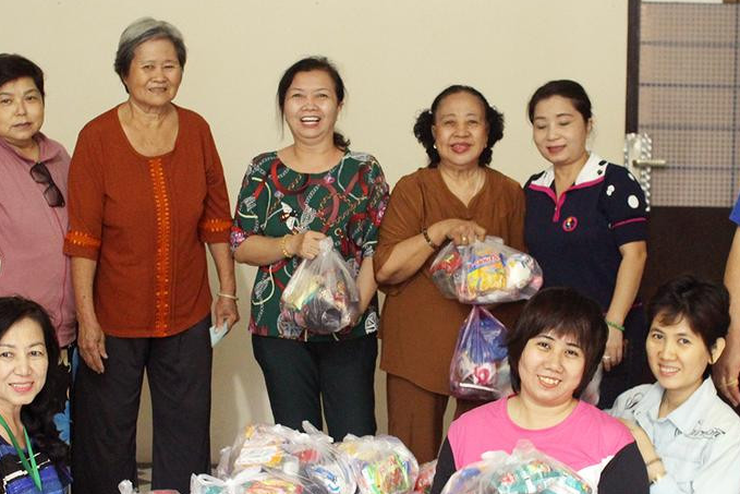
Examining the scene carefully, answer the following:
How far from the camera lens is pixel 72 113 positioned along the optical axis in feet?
16.9

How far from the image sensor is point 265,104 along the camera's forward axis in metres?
5.19

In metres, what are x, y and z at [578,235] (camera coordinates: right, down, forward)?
(0.52, -0.03, 3.57)

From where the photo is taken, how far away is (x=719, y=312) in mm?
2911

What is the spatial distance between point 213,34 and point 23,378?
253 centimetres

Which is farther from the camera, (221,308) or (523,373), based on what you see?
(221,308)

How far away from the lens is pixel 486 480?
2718 mm

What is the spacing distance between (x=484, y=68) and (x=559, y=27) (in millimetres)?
308

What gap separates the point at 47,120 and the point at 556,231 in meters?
2.29

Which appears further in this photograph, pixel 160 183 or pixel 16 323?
pixel 160 183

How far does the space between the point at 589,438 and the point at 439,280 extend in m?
0.89

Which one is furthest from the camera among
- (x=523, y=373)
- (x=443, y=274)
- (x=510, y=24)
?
(x=510, y=24)

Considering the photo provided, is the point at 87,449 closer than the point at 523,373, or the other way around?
the point at 523,373

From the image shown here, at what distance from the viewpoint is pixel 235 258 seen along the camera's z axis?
397 cm

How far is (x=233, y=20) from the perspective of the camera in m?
5.18

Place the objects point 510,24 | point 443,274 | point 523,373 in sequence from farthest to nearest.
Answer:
point 510,24 > point 443,274 > point 523,373

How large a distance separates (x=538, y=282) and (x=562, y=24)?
191cm

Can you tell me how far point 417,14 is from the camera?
5194 millimetres

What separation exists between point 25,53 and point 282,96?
1693 millimetres

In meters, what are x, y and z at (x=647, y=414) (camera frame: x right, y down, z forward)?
(0.60, 0.36, 3.04)

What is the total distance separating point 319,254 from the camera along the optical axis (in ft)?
12.1

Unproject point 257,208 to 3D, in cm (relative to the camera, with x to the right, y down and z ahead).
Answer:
(-30, -10, 385)

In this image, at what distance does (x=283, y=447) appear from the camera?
136 inches
